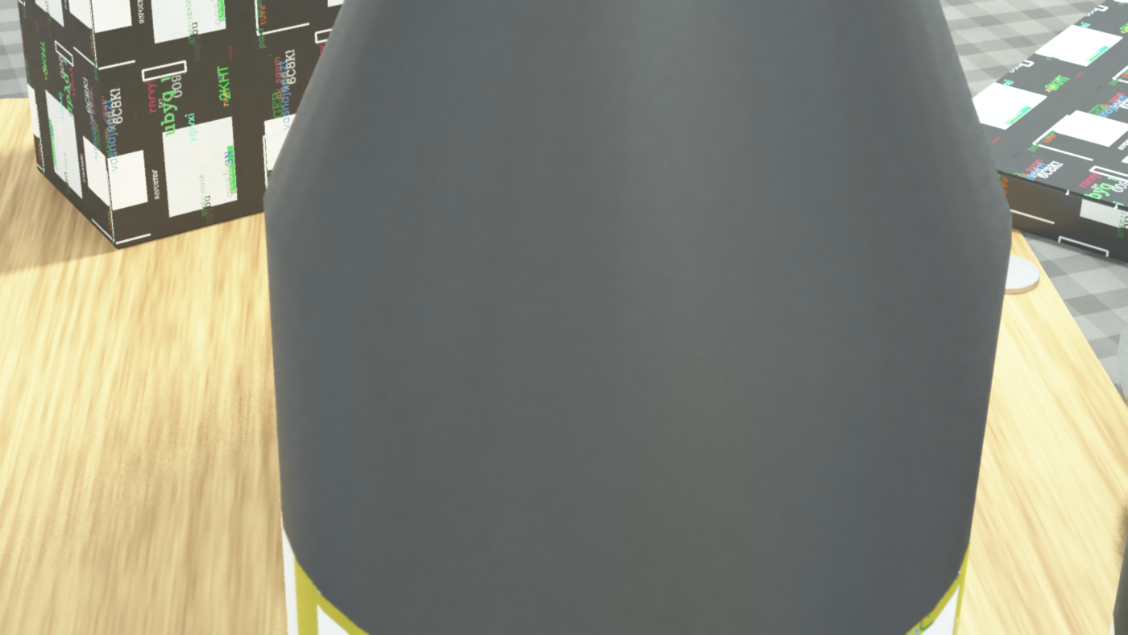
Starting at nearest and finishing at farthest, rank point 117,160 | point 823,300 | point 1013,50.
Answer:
point 823,300 < point 117,160 < point 1013,50

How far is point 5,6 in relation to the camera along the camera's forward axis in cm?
75.7

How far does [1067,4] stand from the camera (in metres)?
0.778

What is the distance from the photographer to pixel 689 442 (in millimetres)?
183

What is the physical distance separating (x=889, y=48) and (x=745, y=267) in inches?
0.97

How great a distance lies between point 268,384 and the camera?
20.96 inches

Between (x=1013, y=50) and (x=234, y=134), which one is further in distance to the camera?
(x=1013, y=50)

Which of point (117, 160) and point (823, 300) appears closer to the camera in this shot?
point (823, 300)

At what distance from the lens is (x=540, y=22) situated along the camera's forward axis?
0.586 feet

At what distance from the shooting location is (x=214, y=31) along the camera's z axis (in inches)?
22.87

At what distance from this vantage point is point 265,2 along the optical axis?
1.923ft

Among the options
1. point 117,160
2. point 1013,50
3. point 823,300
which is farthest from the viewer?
point 1013,50

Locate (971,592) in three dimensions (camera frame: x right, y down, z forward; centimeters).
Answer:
(9.0, 6.1, 46.2)

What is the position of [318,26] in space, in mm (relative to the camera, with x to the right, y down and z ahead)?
(-71, -84, 599)

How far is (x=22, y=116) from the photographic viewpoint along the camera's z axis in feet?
2.207

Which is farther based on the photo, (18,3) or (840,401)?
(18,3)

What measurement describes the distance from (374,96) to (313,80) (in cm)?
1.7

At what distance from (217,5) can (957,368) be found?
41.4 centimetres

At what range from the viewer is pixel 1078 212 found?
1.974 ft

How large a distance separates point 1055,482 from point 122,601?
0.723 feet

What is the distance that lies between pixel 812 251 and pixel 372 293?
40 millimetres

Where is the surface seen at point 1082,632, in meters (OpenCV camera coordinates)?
(0.112, 0.068, 0.450)
